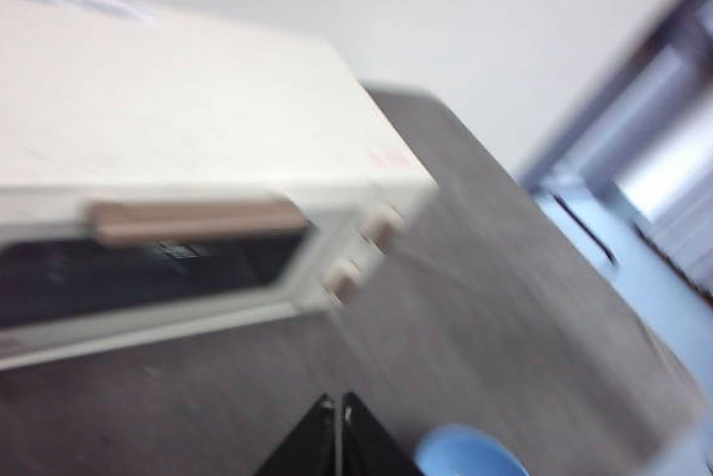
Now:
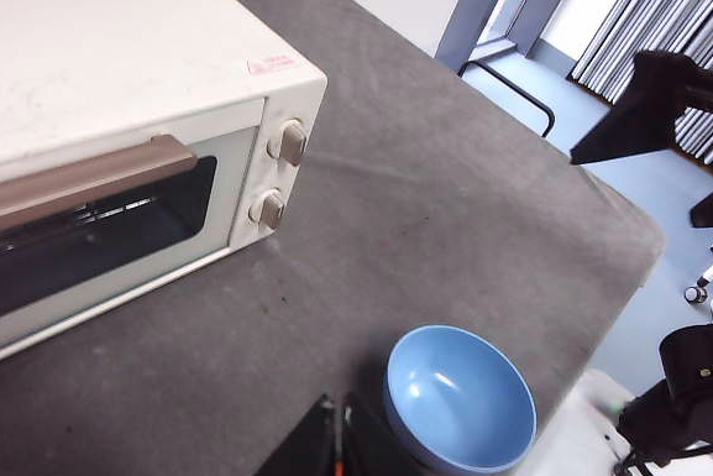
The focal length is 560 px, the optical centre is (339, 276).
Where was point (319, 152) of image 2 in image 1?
[392, 239]
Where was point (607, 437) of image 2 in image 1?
out of view
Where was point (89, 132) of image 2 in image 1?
[222, 179]
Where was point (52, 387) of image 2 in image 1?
[102, 395]
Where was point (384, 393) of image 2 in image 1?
out of view
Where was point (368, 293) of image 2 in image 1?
[410, 385]
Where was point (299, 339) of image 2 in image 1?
hidden
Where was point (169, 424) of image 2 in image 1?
[197, 462]
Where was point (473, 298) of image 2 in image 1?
[510, 419]
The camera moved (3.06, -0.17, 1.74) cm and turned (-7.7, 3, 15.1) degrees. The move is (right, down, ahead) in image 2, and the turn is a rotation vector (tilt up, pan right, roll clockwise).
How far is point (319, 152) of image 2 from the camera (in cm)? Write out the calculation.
Match in image 1: (392, 239)
Lens distortion: small
With the camera's turn undone = (392, 239) rotated by (7.7, -3, -15.1) degrees = (342, 154)
Disparity in x = 342 − 319 = 23 px
Pixels from centre = 342 − 339 = 3 px
Depth = (focal length × move right − pixels from centre × move ahead) / disparity = (560 × 3.06 − 3 × 1.74) / 23 = (1713.6 − 5.22) / 23 = 1708.38 / 23 = 74.3 cm
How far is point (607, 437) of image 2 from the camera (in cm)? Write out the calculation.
Match in image 1: out of view, so can't triangulate
Depth by eye ≈ 56.2 cm
